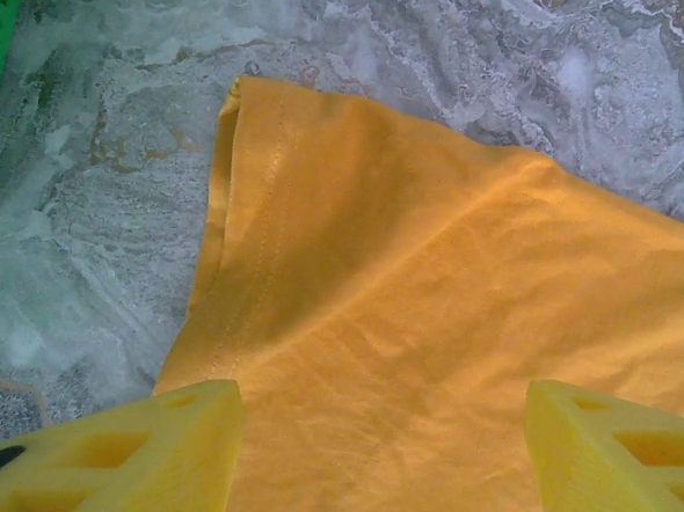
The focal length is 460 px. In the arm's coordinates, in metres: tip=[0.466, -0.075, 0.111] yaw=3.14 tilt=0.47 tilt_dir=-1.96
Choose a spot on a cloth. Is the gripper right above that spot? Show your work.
Cloth: pixel (398, 271)
Where the gripper would land: (342, 321)
Gap right in the picture ≈ 0.022 m
Gap up in the picture ≈ 0.019 m
Picture right, in the arm's axes = (cos(yaw), sin(yaw)) = (cos(3.14), sin(3.14)) = (-1.000, 0.002)
Picture up, in the arm's axes = (-sin(yaw), cos(yaw)) = (-0.002, -1.000)
Move = gap right × picture right + gap up × picture up = 0.022 × (-1.000, 0.002) + 0.019 × (-0.002, -1.000) = (-0.022, -0.019) m
Goal = tip + move = (0.466, -0.075) + (-0.022, -0.019) = (0.444, -0.094) m
Length of the move = √((-0.022)² + (-0.019)²) = 0.029 m
Lined up (within 0.02 m)? 0.029 ≥ 0.02, so no
